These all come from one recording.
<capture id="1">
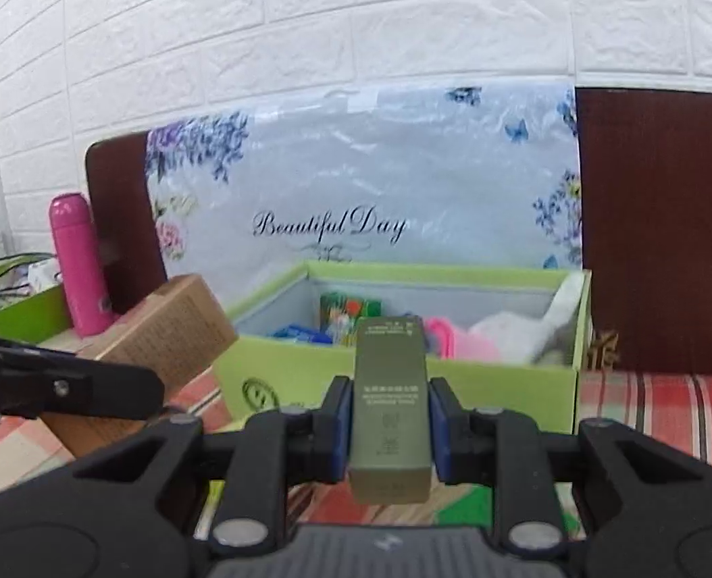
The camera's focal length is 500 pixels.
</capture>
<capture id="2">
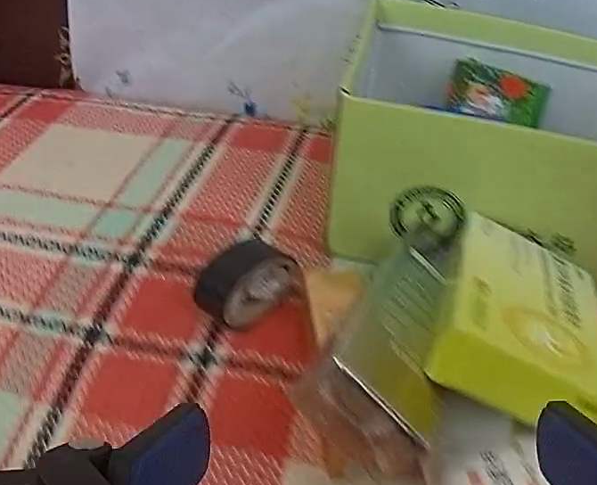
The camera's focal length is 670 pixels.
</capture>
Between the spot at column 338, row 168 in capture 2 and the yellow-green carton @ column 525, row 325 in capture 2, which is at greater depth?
The spot at column 338, row 168 in capture 2

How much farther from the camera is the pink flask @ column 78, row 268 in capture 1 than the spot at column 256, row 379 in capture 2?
351 mm

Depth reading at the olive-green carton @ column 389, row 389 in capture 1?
132 mm

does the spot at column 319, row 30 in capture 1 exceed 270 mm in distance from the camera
Yep

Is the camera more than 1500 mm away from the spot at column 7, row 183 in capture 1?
Nope

